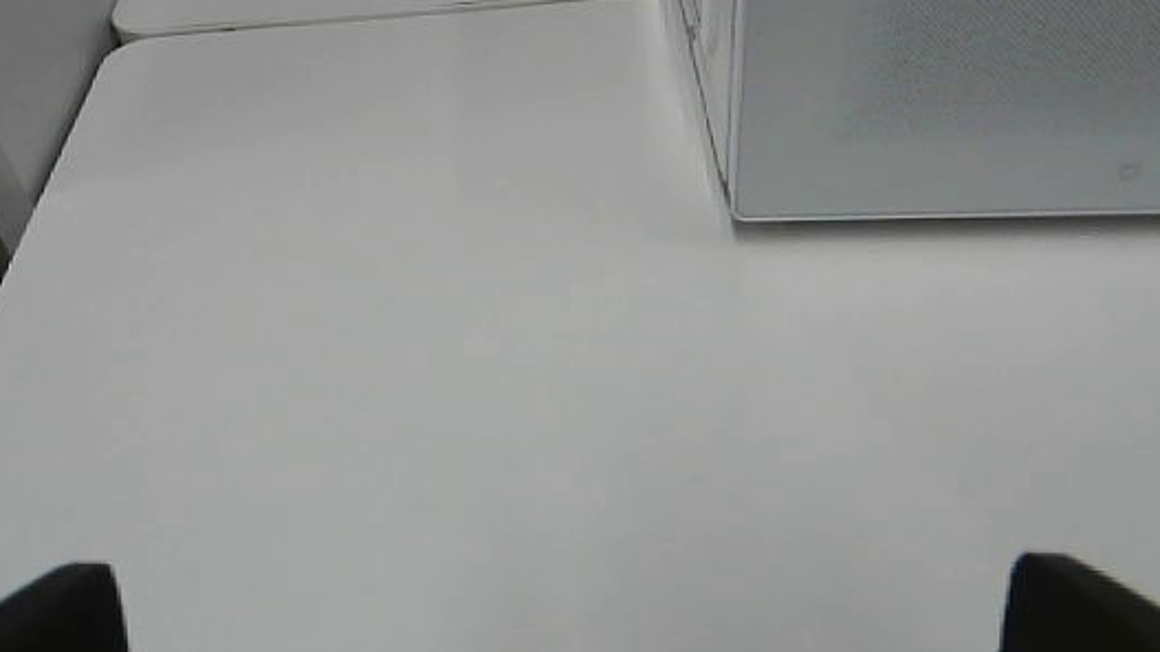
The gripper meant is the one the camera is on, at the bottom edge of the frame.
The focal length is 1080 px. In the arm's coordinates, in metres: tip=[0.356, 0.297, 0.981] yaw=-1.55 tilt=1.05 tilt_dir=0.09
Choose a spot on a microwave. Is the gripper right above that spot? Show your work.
Microwave: pixel (918, 42)
Spot straight below the gripper: below the image
Error right in the image: about 0.131 m
Error up in the image: about 0.332 m
Image right, in the arm's axes = (cos(yaw), sin(yaw)) = (cos(-1.55), sin(-1.55)) = (0.021, -1.000)
Image up, in the arm's axes = (-sin(yaw), cos(yaw)) = (1.000, 0.021)
Move = error right * image right + error up * image up = 0.131 * (0.021, -1.000) + 0.332 * (1.000, 0.021) = (0.335, -0.124) m
Goal = tip + move = (0.356, 0.297) + (0.335, -0.124) = (0.691, 0.173) m
Length of the move = sqrt(0.335^2 + (-0.124)^2) = 0.357 m
Lined up (within 0.02 m)? 0.357 >= 0.02, so no
